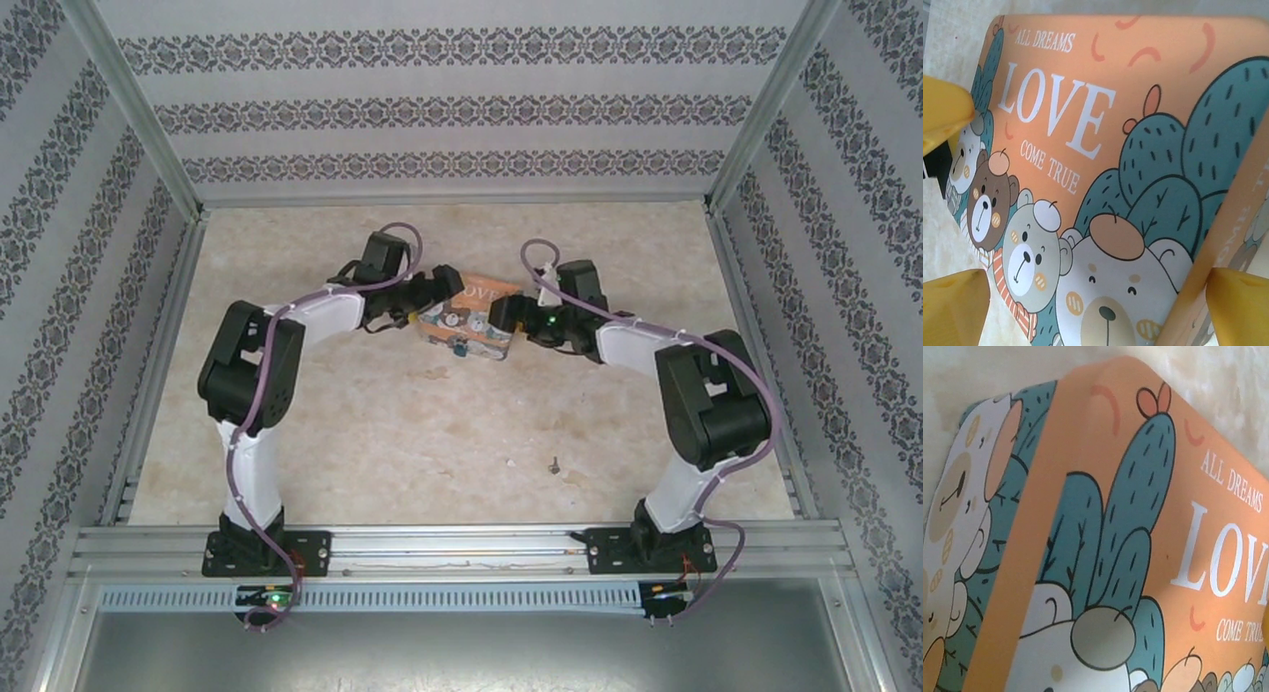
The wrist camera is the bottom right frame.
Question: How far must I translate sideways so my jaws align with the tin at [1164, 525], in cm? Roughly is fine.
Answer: right 2

